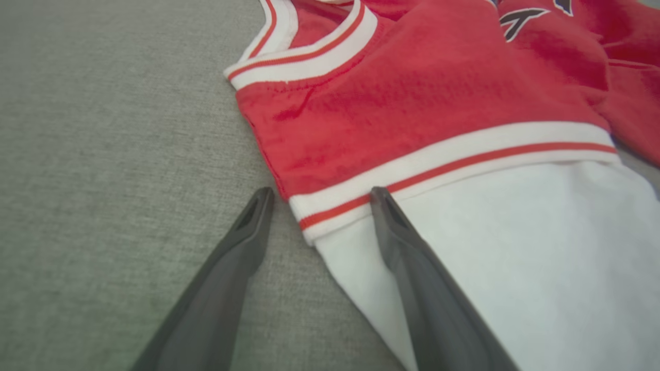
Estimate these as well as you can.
In camera coordinates, the jersey at (412, 93) has a depth of 13 cm.
In camera coordinates, the spot at (373, 170) has a depth of 12 cm.
In camera coordinates, the spot at (201, 26) has a depth of 15 cm.
In camera coordinates, the spot at (458, 87) has a depth of 13 cm.
